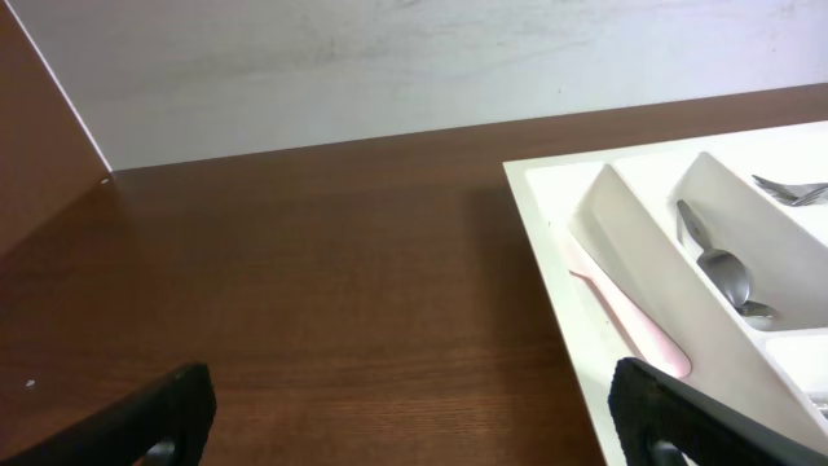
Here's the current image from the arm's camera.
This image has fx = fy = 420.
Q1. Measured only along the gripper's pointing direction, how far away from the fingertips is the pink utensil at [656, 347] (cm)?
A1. Around 14.0 centimeters

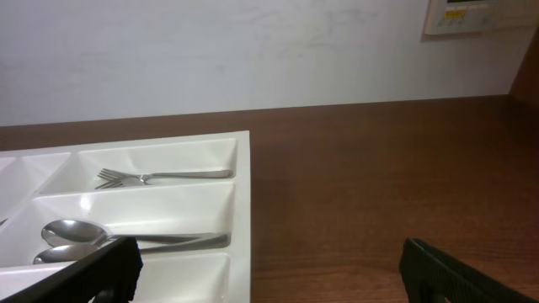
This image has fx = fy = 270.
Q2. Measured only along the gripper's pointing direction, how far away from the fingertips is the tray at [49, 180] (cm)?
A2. Around 23.5 centimeters

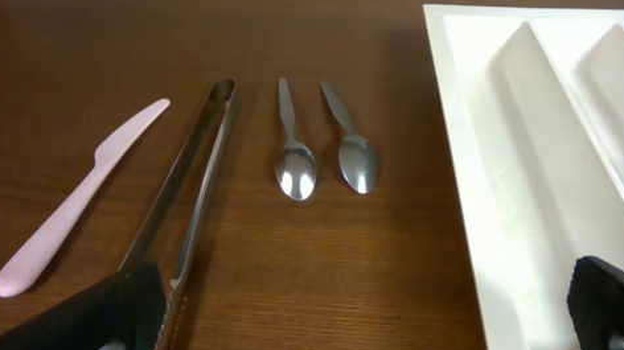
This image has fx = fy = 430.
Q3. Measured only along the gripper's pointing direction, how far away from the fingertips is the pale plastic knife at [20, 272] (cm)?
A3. Around 10.7 centimeters

